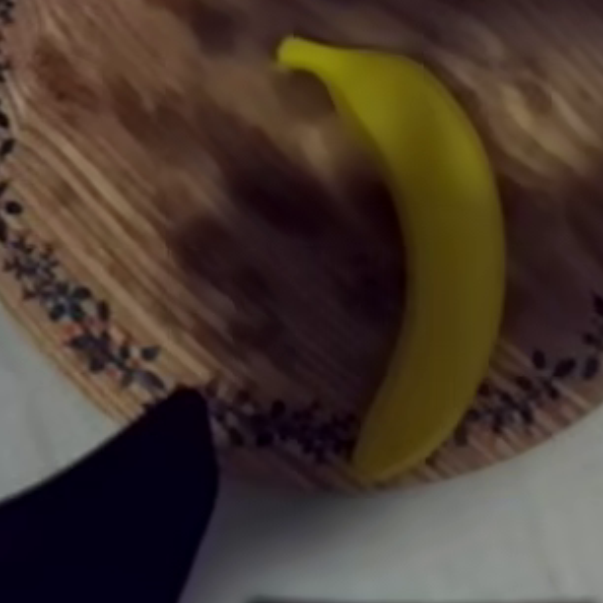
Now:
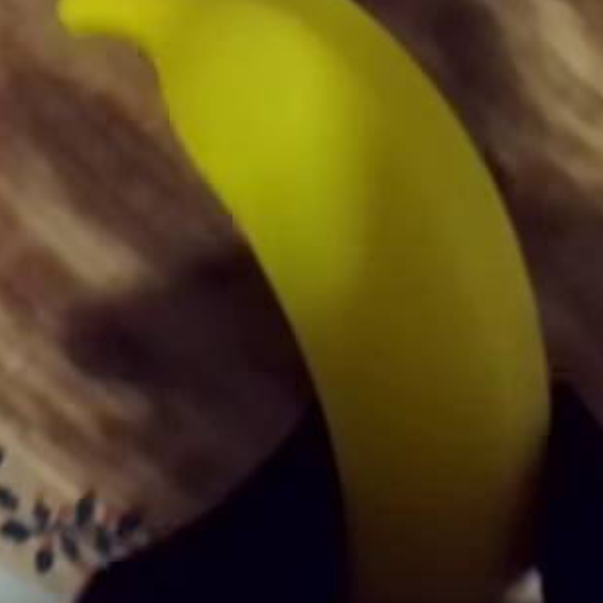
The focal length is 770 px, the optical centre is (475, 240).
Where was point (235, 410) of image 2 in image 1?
[319, 319]
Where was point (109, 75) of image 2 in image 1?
[260, 117]
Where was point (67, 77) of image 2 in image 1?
[234, 116]
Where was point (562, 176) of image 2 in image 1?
[513, 183]
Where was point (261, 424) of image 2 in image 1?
[334, 328]
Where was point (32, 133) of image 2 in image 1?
[208, 147]
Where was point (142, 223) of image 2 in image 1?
[274, 203]
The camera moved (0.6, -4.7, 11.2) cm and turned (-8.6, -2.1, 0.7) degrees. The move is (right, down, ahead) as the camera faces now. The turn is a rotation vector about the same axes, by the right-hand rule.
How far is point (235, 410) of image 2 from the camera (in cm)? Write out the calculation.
In image 1: (319, 319)
Lens distortion: too large to triangulate
Depth by eye ≈ 15.0 cm
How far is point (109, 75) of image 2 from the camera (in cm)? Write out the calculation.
In image 1: (260, 117)
Lens distortion: too large to triangulate
Depth by eye ≈ 13.3 cm
